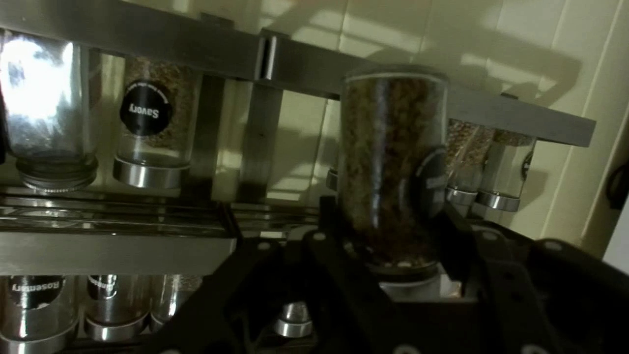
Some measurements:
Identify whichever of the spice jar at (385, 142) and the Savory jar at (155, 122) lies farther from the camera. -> the Savory jar
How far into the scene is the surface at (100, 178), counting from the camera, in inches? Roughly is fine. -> approximately 11 in
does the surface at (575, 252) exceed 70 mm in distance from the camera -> yep
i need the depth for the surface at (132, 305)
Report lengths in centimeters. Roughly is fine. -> approximately 27 cm
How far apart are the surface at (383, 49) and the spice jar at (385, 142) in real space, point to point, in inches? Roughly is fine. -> approximately 9 in
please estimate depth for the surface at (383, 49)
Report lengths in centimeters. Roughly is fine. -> approximately 33 cm
